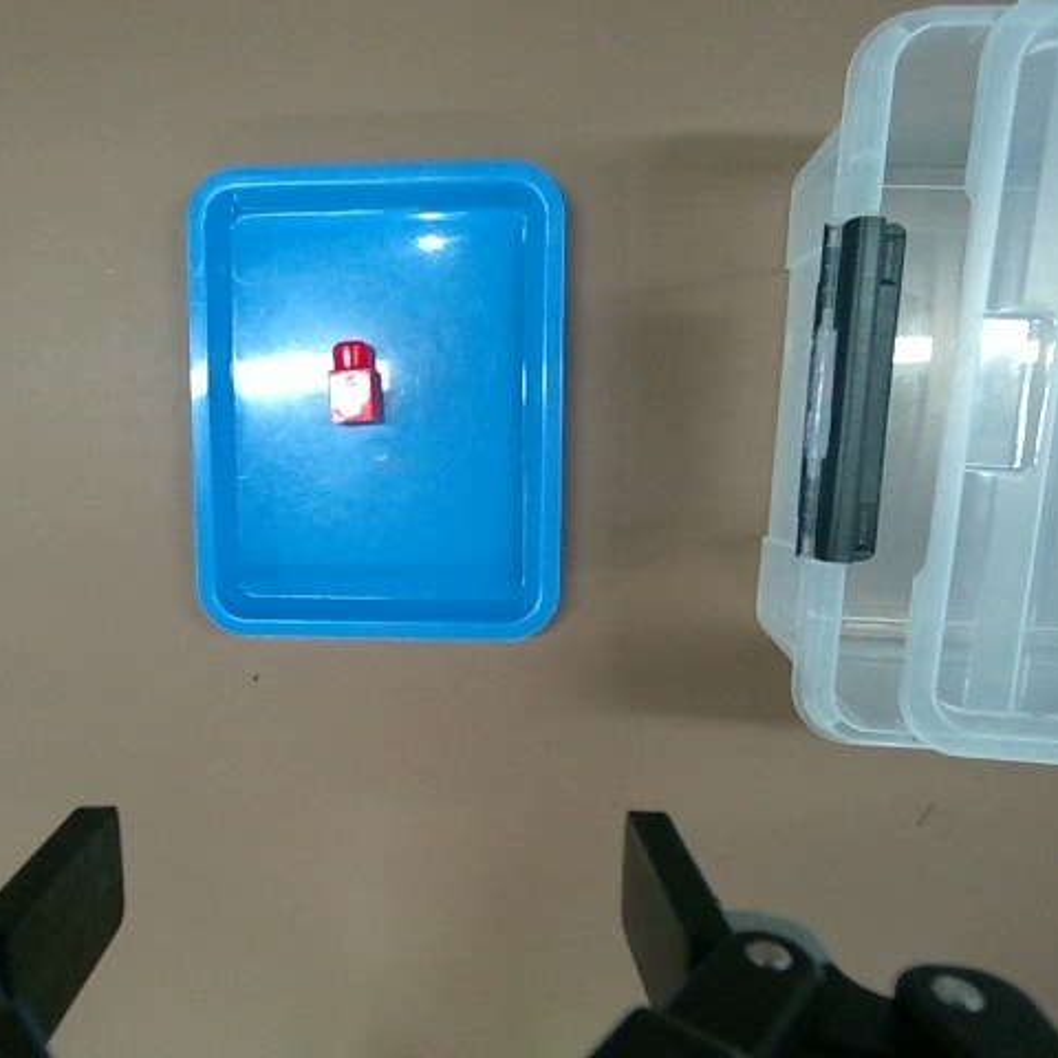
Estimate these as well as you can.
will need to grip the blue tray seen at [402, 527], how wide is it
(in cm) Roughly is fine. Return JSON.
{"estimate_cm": 26}
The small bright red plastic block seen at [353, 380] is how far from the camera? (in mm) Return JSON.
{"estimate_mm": 604}
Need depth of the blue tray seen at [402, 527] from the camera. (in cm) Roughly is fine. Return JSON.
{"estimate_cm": 65}
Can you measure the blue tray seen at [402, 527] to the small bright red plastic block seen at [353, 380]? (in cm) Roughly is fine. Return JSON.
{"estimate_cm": 12}
